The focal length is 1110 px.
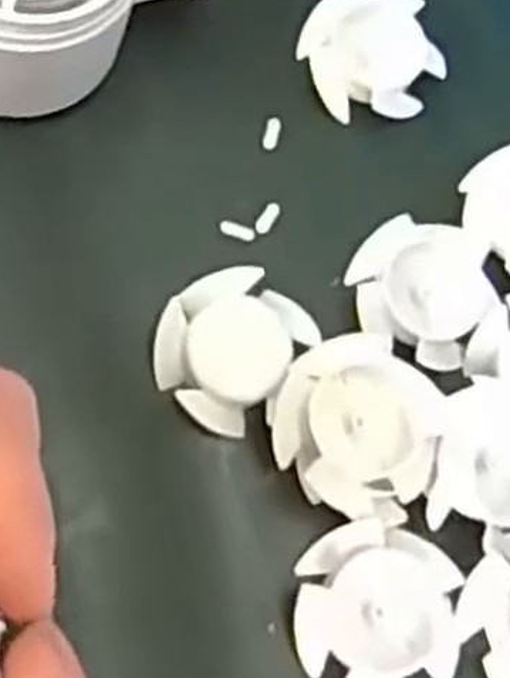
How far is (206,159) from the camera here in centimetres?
30.7

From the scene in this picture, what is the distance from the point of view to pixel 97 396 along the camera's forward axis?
0.952ft

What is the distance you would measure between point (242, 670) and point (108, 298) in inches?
3.84

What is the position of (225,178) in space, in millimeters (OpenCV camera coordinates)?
(-8, -45, 307)

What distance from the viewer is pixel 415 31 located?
0.320 m

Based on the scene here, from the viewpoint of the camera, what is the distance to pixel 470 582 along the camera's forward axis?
28.6 centimetres

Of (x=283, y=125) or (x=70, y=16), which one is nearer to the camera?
(x=70, y=16)

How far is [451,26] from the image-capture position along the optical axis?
1.091 feet

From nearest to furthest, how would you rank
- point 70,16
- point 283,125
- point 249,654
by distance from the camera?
point 70,16, point 249,654, point 283,125

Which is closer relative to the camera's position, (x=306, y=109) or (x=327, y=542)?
(x=327, y=542)

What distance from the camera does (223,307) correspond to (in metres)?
0.288

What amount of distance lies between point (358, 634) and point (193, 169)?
127 millimetres

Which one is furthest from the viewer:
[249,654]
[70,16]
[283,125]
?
[283,125]

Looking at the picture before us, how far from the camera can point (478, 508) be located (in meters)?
0.287

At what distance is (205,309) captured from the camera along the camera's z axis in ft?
0.942

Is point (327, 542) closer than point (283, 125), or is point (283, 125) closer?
point (327, 542)

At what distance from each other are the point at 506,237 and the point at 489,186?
0.62 inches

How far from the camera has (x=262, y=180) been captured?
12.19 inches

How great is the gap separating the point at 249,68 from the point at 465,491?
131 millimetres

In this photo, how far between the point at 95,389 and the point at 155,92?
8.5cm

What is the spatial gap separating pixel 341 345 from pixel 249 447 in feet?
0.118

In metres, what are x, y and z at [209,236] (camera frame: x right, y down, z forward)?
(-0.013, -0.028, 0.303)

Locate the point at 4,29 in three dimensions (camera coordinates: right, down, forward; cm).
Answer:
(-5.9, -7.3, 25.1)
